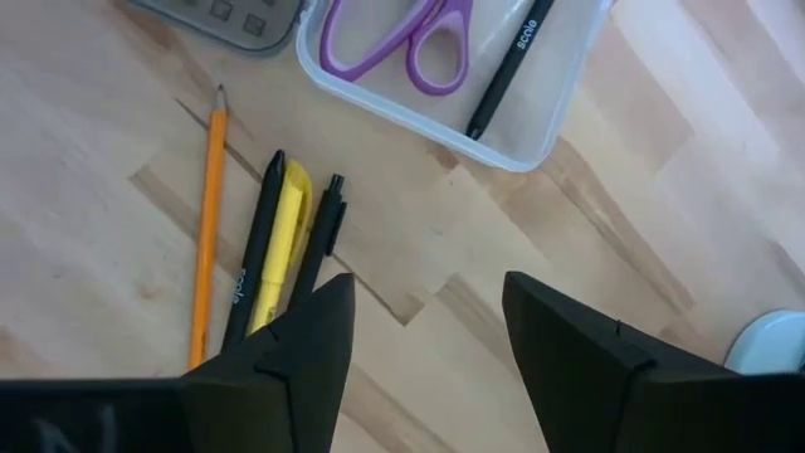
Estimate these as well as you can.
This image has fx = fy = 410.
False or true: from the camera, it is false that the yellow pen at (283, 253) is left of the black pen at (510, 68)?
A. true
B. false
B
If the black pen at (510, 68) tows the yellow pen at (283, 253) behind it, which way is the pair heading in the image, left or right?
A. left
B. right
B
